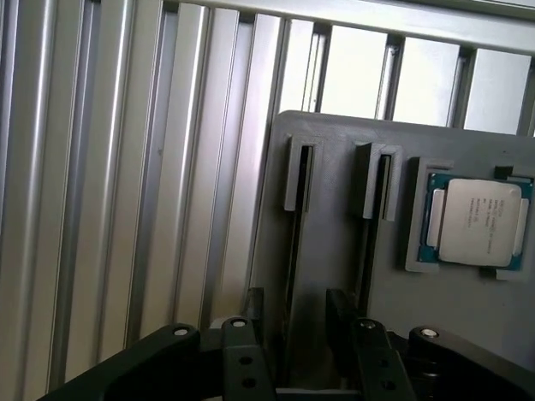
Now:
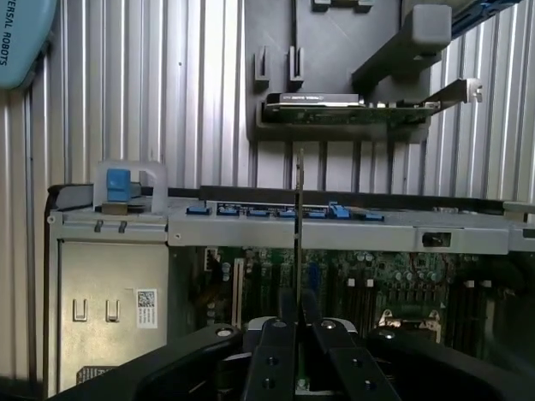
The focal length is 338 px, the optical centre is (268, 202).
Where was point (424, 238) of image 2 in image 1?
out of view
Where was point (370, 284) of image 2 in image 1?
out of view
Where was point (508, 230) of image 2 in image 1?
out of view
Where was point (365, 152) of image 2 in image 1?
out of view
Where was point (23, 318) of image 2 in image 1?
out of view
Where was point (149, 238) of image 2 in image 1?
out of view
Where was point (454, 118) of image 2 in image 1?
out of view
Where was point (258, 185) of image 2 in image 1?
out of view
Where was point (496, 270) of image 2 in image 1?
out of view
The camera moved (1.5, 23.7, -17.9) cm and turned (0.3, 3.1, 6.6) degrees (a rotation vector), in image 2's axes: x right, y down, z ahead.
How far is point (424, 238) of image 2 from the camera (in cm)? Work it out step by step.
Same point in image 1: out of view, so can't triangulate
Estimated depth ≈ 22.0 cm
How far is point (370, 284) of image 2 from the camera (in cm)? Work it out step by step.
Same point in image 1: out of view, so can't triangulate
Estimated depth ≈ 35.7 cm
